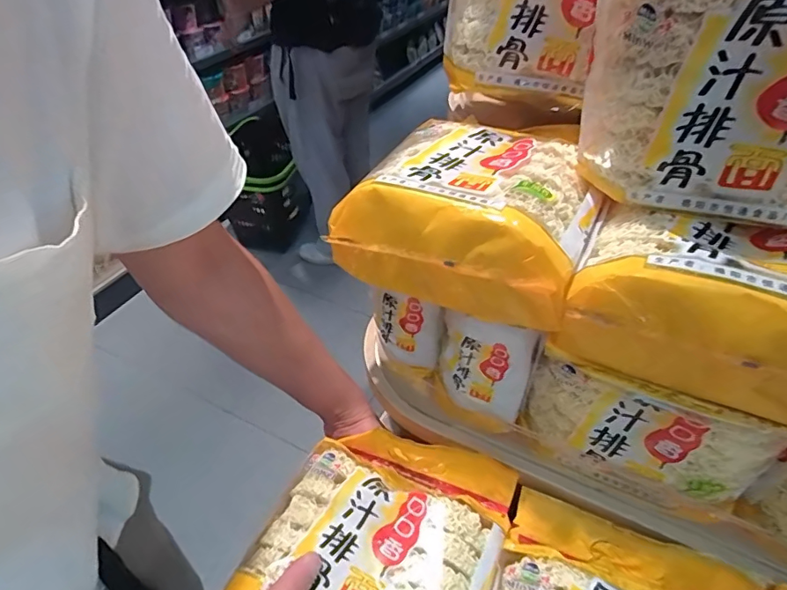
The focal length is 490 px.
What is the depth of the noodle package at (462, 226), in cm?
41.7
